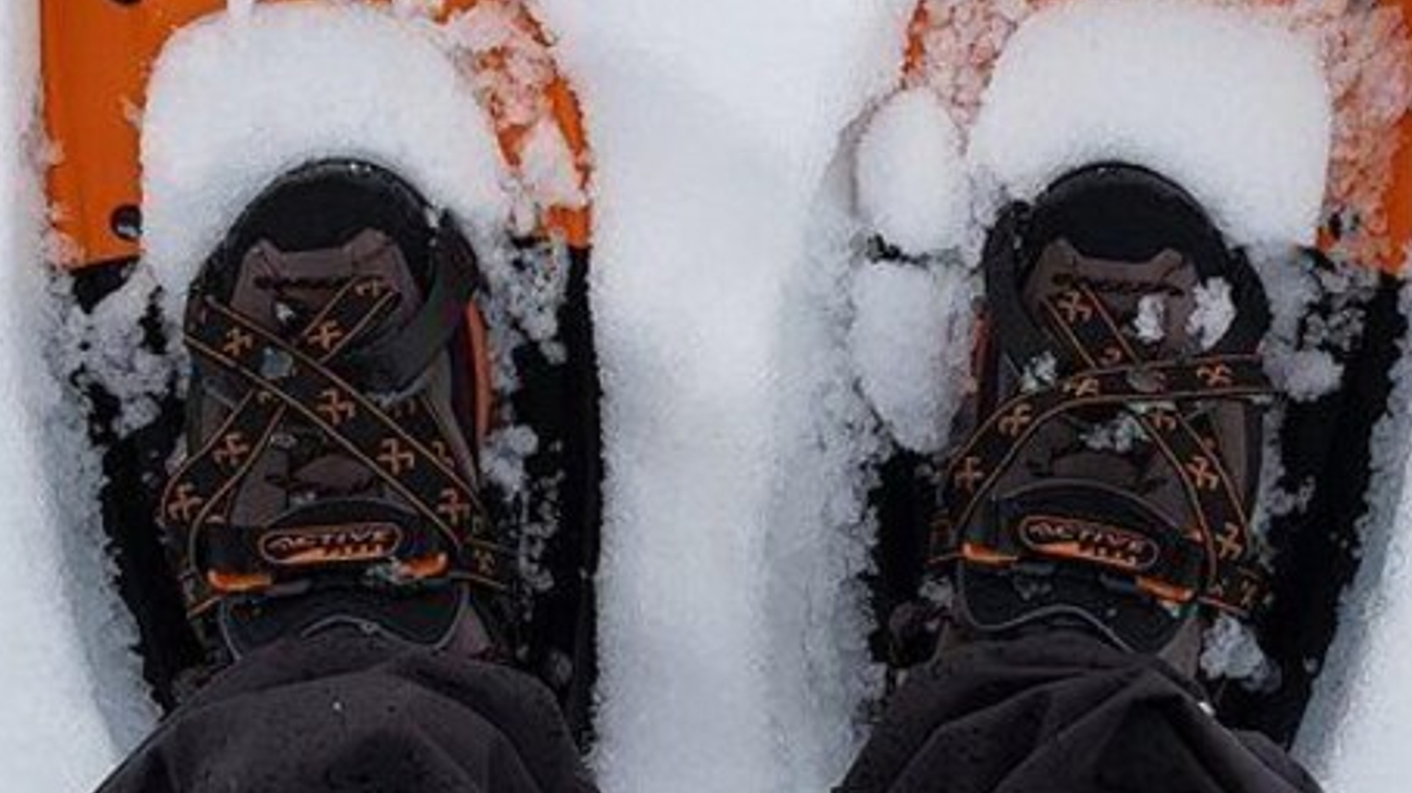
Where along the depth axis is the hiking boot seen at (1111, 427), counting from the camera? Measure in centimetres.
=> 125.6 centimetres
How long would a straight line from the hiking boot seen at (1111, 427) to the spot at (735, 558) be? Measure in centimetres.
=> 16.3 centimetres
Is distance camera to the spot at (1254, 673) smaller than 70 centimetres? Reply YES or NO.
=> NO
